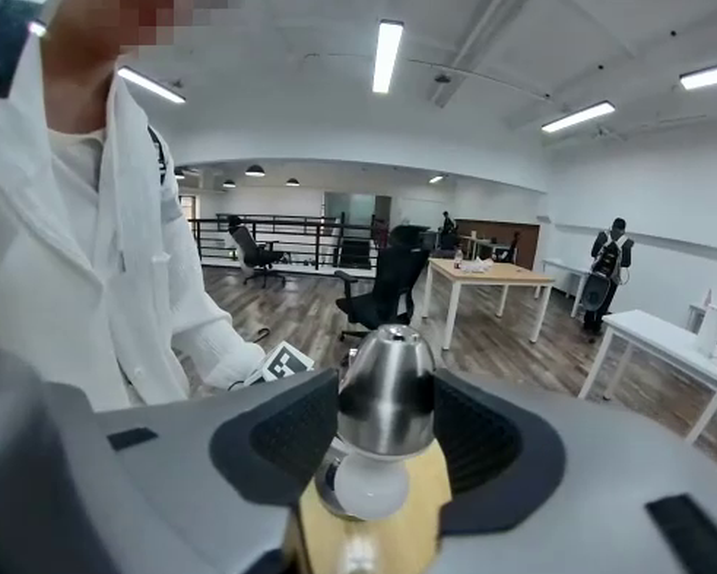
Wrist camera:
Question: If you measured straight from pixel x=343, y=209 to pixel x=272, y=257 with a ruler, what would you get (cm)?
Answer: Around 267.7 centimeters, point to point.

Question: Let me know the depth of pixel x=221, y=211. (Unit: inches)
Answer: I'd say 224.7 inches.

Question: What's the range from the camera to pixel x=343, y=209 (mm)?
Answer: Roughly 5543 millimeters from the viewpoint.

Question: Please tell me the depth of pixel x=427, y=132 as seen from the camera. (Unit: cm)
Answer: I'd estimate 334.7 centimeters.

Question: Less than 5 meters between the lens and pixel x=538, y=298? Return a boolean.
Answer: true

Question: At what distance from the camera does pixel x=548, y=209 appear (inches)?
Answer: Roughly 146.7 inches from the viewpoint.

